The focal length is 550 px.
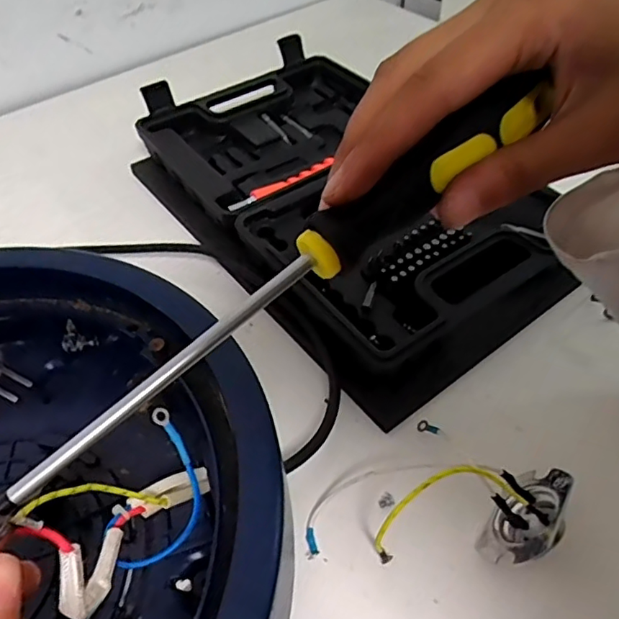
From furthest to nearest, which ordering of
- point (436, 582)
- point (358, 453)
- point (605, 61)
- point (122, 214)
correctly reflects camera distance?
point (122, 214) > point (358, 453) > point (436, 582) > point (605, 61)

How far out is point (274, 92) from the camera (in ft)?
1.755

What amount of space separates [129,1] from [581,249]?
22.10 inches

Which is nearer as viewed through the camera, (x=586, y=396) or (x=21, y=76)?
(x=586, y=396)

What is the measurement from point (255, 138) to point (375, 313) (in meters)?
0.226

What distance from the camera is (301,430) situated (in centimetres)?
33.0

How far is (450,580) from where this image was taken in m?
0.274

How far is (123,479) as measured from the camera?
302 mm

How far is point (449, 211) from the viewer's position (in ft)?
0.566

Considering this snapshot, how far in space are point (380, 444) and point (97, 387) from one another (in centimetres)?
17.6

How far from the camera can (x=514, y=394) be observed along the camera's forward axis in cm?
34.6

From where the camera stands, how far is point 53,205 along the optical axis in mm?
486

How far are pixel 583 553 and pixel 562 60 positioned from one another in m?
0.272

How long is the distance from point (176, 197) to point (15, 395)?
20.9 cm

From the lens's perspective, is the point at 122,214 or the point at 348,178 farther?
the point at 122,214

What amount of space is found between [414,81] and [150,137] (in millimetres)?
369

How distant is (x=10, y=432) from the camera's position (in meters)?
0.319

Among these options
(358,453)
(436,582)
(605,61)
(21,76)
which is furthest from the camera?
(21,76)

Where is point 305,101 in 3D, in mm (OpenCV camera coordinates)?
(-4, -204, 540)

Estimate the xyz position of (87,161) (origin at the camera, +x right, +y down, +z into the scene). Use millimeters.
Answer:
(-212, -141, 527)

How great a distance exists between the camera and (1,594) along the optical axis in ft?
0.460

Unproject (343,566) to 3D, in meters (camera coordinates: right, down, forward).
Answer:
(0.017, 0.130, 0.279)

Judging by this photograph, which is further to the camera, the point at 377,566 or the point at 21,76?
the point at 21,76
